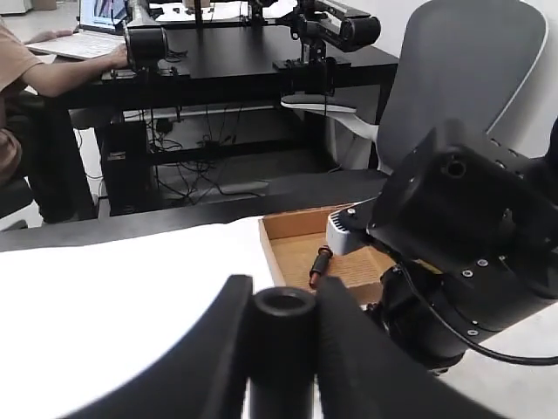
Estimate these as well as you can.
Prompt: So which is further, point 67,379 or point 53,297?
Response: point 53,297

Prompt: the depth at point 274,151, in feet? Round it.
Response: 8 ft

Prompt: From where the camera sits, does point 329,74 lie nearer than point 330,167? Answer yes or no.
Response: yes

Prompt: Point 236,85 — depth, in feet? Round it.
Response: 4 ft

